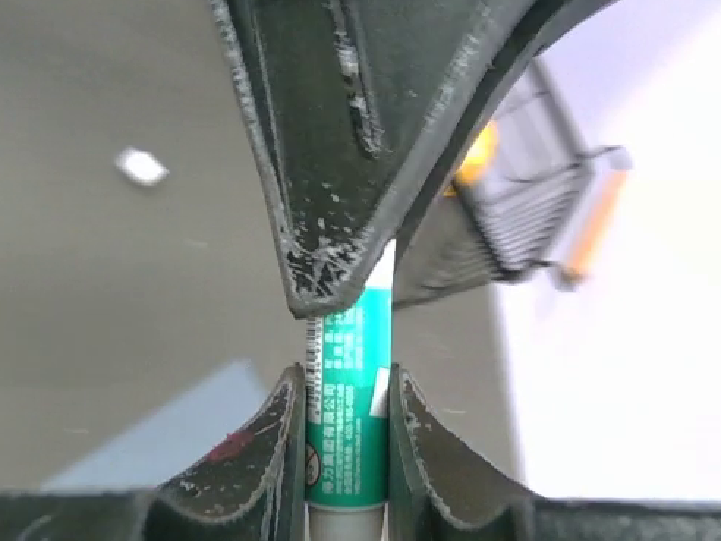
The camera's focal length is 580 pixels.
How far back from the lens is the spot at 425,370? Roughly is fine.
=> Maybe 61 cm.
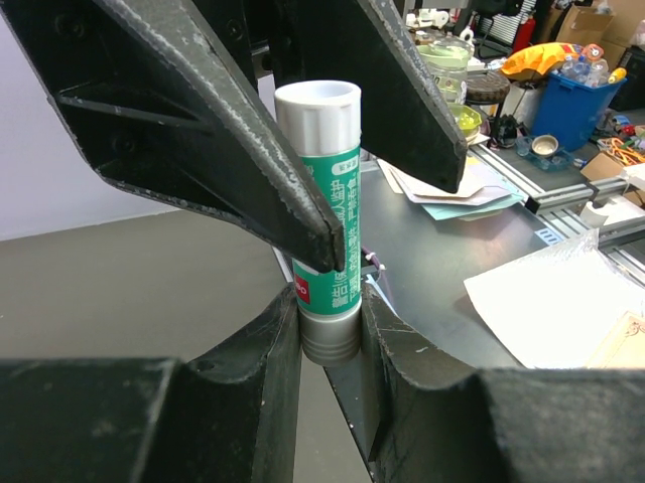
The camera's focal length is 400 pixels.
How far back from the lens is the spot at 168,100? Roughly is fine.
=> Maybe 8 cm.
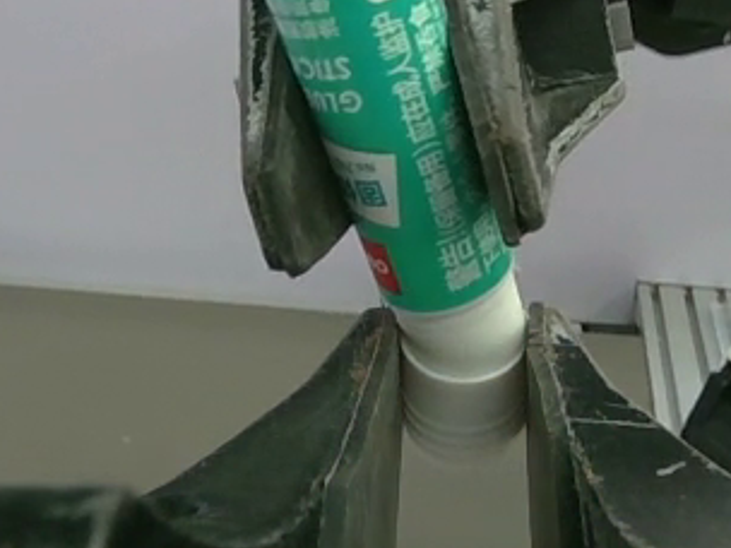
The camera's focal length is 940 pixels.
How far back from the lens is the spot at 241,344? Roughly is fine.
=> Maybe 79 cm.
